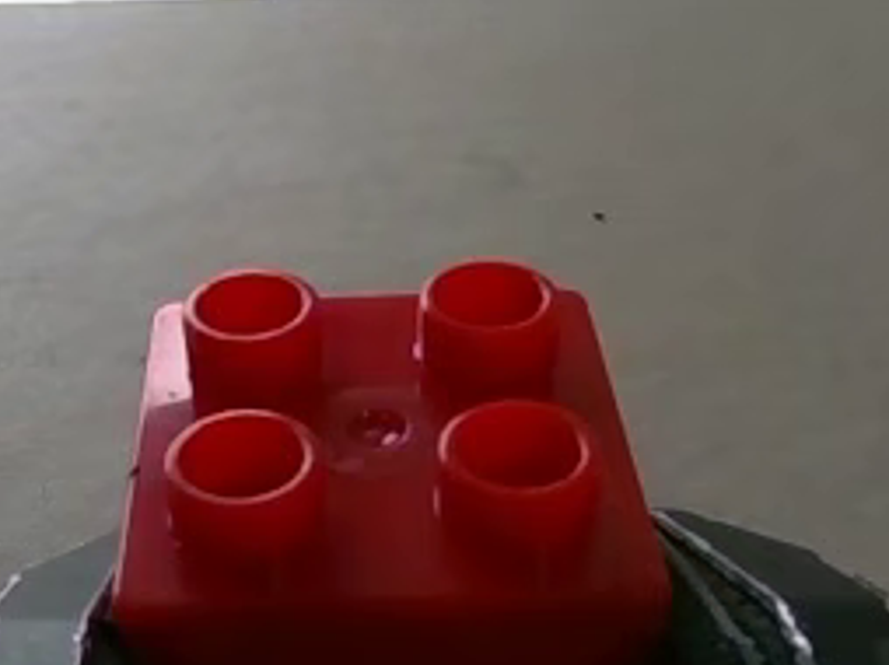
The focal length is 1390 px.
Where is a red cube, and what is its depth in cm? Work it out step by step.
Pixel: (393, 600)
Endpoints: (113, 618), (666, 608)
Size in pixels = sqrt((666 - 113)^2 + (618 - 608)^2) = 553 px
Actual size: about 2.9 cm
Distance from the camera = focal length * actual size / size in pixels = 1390 * 2.9 / 553 = 7.3 cm
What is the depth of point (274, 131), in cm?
19.6
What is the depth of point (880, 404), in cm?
14.1
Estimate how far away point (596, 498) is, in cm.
7.6
